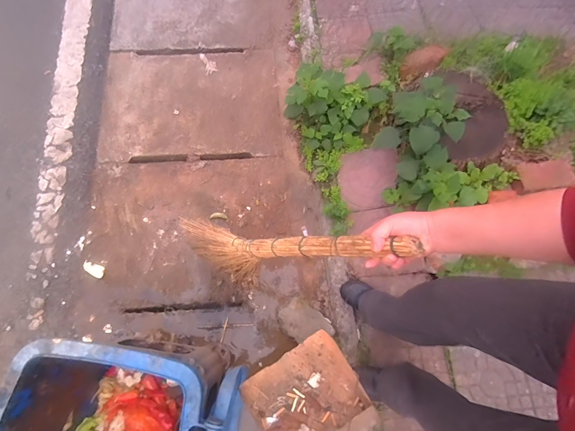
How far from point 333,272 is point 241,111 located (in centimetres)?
77.2

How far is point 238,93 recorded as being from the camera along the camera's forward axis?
1.430 m

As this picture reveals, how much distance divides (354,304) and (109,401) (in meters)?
0.816

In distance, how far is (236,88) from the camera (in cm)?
143.7

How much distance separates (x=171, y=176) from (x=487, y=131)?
1.182 m

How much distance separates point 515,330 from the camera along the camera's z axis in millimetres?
589

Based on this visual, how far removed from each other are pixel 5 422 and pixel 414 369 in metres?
1.014

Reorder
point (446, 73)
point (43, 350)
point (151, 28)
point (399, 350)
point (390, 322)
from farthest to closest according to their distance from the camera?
point (151, 28) > point (446, 73) > point (399, 350) > point (390, 322) > point (43, 350)

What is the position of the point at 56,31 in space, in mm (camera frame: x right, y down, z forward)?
(-1048, -834, 1422)

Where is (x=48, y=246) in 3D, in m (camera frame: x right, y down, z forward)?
(-0.886, 0.117, 1.157)

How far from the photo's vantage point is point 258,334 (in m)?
1.143

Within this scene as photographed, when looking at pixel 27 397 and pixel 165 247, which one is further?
pixel 165 247

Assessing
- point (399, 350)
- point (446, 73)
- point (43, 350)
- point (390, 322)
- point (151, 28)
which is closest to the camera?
point (43, 350)

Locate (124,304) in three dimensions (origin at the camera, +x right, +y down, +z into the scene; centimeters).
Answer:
(-58.1, 31.6, 113.0)

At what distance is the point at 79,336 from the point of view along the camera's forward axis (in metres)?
1.081

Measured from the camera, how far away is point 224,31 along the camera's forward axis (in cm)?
154.0

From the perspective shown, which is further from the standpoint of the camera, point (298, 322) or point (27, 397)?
point (298, 322)

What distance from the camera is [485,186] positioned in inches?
48.12

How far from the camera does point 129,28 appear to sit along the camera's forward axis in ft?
4.910

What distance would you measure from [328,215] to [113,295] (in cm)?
82.5

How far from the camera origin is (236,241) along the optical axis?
885 mm

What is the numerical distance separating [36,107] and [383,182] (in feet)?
4.722

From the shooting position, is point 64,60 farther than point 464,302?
Yes
